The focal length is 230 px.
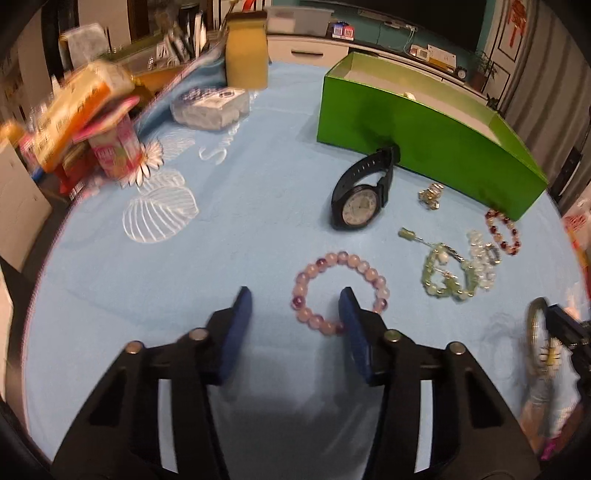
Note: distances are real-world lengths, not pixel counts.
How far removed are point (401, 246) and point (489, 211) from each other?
0.144m

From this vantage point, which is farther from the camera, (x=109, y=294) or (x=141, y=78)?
(x=141, y=78)

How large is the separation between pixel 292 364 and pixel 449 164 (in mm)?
219

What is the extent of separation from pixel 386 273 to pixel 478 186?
0.524 feet

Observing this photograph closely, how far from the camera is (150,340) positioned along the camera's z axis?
104mm

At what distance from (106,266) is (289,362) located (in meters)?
0.148

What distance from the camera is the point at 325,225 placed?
0.525ft

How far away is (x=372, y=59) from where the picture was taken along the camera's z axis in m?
0.267

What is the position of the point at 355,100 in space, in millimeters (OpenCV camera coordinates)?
(53, -118, 170)

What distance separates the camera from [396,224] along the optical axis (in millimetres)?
165

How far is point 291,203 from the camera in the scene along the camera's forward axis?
170mm

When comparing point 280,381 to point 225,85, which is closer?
point 280,381

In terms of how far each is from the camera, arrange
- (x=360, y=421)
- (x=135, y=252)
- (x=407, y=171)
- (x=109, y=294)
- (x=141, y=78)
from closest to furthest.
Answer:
(x=360, y=421)
(x=109, y=294)
(x=135, y=252)
(x=407, y=171)
(x=141, y=78)

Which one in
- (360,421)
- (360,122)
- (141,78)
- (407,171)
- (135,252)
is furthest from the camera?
(141,78)

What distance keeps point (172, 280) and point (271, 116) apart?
215 mm

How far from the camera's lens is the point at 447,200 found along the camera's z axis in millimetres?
188

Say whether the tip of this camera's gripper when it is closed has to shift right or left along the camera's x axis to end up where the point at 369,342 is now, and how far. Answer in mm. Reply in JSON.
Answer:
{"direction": "right", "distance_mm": 29}

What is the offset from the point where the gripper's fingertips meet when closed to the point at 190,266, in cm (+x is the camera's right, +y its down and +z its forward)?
(-6.7, -1.4, 0.4)

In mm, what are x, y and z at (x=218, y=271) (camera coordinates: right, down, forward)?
(-48, 23, 135)

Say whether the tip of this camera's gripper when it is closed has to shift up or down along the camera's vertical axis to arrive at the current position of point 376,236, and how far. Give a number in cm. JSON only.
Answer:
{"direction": "up", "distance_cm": 3.3}

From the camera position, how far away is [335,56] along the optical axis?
1.285 metres

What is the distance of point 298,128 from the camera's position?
23.4 cm

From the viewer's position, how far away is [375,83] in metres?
0.300

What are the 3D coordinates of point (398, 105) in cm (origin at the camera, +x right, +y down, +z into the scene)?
(8.8, -11.1, 15.8)

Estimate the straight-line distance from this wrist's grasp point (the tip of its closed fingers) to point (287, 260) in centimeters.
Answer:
2.2

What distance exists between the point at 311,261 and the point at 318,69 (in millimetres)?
429
